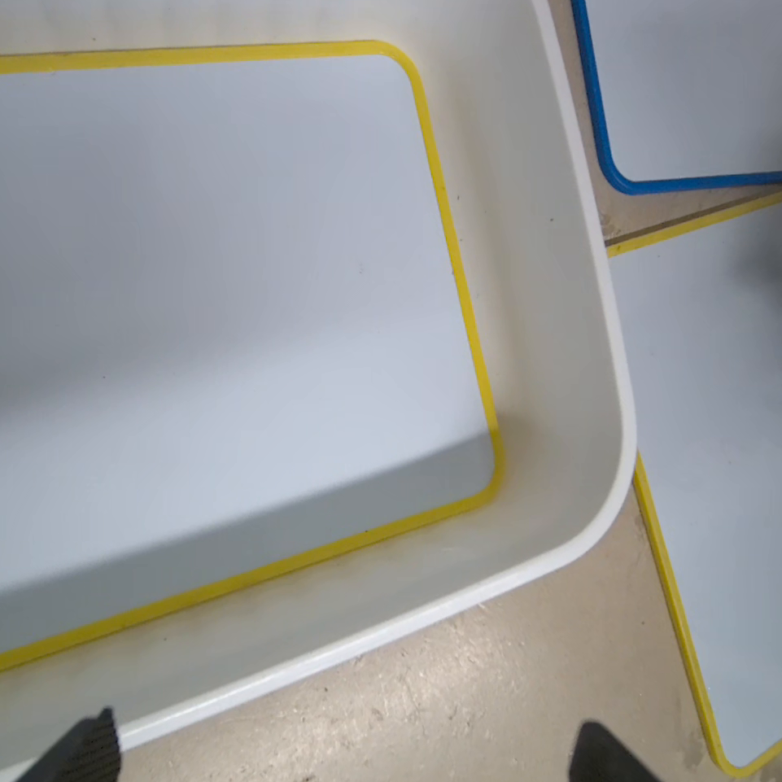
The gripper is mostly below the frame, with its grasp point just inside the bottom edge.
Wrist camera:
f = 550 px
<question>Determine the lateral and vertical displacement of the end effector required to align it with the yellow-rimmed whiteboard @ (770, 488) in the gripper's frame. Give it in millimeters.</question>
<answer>Right by 262 mm and down by 88 mm.</answer>
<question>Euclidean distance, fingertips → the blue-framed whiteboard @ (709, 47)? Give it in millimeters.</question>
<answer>About 422 mm.</answer>
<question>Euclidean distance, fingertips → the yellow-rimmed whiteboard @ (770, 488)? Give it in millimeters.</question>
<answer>About 357 mm.</answer>
